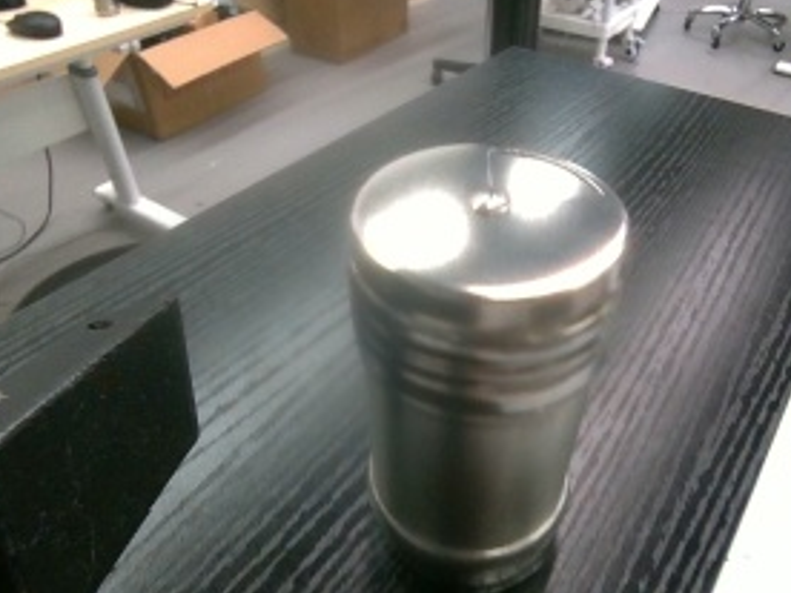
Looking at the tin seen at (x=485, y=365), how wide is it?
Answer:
Around 3.5 cm.
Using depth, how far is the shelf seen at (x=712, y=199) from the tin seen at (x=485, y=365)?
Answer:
Around 19.4 cm.
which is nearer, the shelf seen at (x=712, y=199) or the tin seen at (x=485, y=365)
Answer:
The tin.
